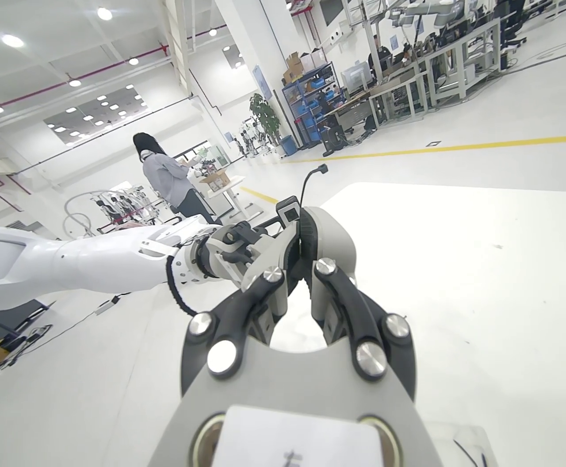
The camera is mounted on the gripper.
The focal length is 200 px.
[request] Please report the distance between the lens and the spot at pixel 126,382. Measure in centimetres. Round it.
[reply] 143 centimetres.
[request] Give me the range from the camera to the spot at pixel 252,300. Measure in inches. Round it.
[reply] 3 inches.
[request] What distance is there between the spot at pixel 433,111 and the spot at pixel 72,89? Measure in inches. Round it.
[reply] 306 inches.
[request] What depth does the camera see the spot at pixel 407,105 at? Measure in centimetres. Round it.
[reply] 361 centimetres.
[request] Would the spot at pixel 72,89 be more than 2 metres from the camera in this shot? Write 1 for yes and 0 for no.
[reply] 1
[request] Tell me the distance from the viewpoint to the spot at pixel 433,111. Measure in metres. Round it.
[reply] 3.29 metres.
